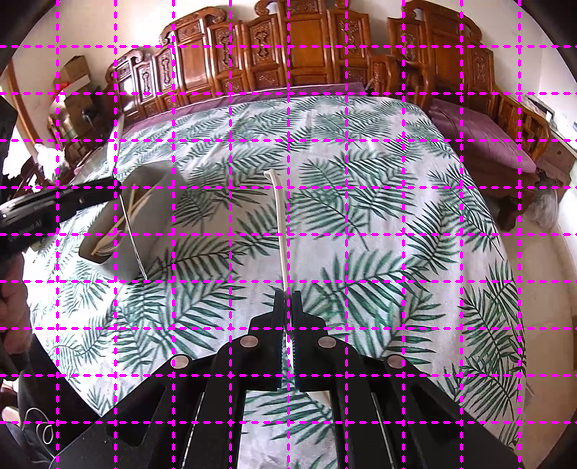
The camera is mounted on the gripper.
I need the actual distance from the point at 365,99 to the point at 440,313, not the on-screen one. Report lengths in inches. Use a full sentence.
In the real scene, the point at 365,99 and the point at 440,313 are separated by 22 in, point to point.

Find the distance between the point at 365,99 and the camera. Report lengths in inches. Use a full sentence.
Judging by eye, the point at 365,99 is 19 in from the camera.

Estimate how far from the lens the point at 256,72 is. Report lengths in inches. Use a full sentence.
The camera is separated from the point at 256,72 by 39 in.

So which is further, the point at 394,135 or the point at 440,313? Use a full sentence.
From the camera's viewpoint, the farther of the point at 394,135 and the point at 440,313 is the point at 394,135.

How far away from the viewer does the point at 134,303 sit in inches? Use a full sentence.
The depth at the point at 134,303 is 9 in.

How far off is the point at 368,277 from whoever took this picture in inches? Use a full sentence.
The camera is separated from the point at 368,277 by 8 in.

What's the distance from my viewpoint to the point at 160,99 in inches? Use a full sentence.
The point at 160,99 has a depth from the camera of 45 in.

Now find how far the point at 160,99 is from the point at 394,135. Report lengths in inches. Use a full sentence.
The point at 394,135 and the point at 160,99 sit about 62 in from each other.

